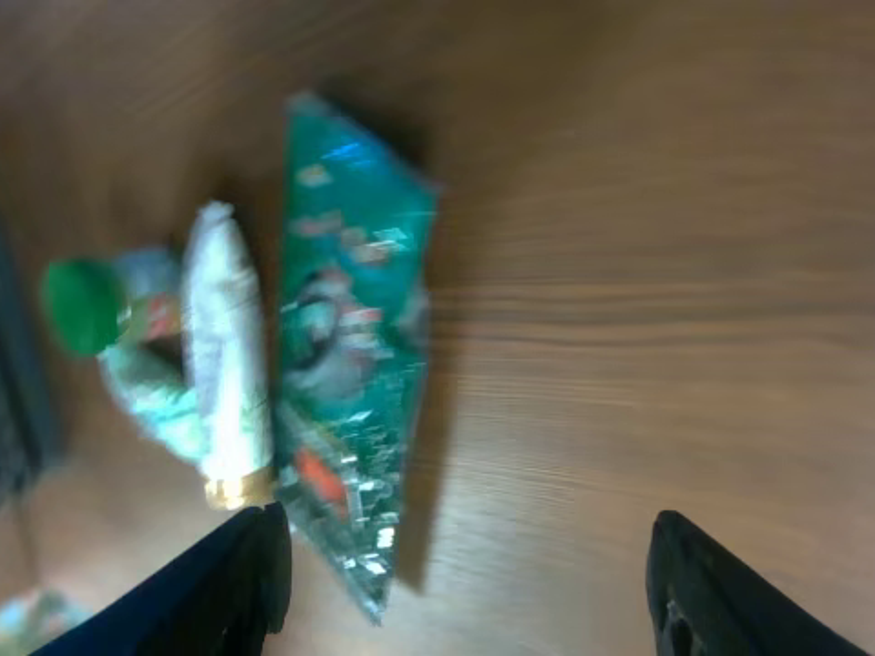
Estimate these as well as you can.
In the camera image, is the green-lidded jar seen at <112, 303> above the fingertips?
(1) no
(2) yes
(2)
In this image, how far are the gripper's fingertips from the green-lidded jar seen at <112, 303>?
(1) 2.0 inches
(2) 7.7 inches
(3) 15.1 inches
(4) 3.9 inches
(3)
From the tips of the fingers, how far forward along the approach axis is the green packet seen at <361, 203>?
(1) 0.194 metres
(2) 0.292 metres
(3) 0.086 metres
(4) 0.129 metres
(1)
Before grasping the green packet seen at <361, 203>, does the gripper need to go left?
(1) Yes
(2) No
(1)
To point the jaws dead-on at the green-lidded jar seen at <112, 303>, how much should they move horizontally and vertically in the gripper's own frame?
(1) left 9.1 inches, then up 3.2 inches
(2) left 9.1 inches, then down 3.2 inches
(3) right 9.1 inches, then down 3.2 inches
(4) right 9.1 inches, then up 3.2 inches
(2)
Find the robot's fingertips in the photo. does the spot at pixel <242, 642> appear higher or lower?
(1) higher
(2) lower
(2)
